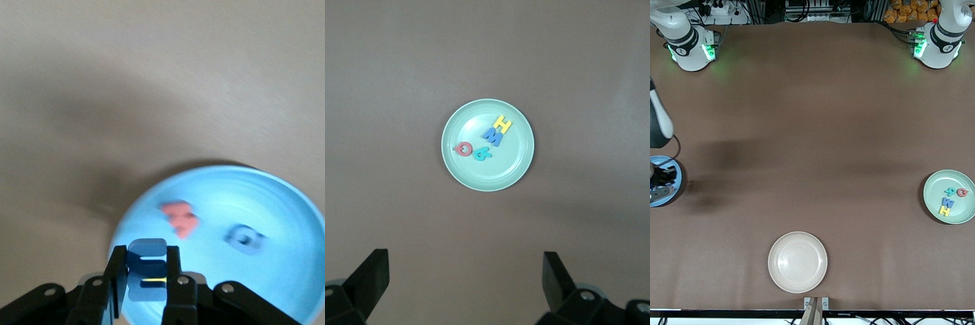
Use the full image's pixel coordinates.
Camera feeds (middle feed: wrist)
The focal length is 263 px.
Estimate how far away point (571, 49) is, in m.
0.554
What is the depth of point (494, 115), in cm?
57.5
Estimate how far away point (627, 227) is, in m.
0.602
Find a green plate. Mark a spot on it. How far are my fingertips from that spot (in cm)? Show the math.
Where the fingertips would meet: pixel (466, 264), depth ≈ 16.4 cm
Green plate: pixel (466, 173), depth ≈ 59.3 cm
Ahead = object depth - fingertip depth = 59.3 - 16.4 = 42.9 cm
Right of the fingertips ≈ -2.6 cm
Down from the fingertips ≈ -4.4 cm
Total distance = √(ahead² + right² + down²) = √(42.9² + (-2.6)² + (-4.4)²) = 43.2 cm
